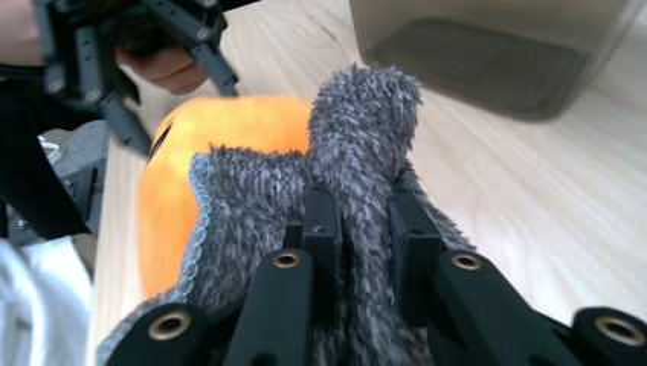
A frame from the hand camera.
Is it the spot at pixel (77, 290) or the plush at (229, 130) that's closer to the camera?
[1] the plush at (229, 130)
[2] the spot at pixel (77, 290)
1

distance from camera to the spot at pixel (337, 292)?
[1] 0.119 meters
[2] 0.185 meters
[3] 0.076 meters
3

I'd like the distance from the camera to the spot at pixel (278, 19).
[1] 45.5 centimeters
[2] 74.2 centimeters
1

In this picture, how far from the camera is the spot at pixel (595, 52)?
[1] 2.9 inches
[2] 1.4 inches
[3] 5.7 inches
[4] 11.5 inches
4

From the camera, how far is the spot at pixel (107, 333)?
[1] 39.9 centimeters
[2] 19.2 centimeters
2

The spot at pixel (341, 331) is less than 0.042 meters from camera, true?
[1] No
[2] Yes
1

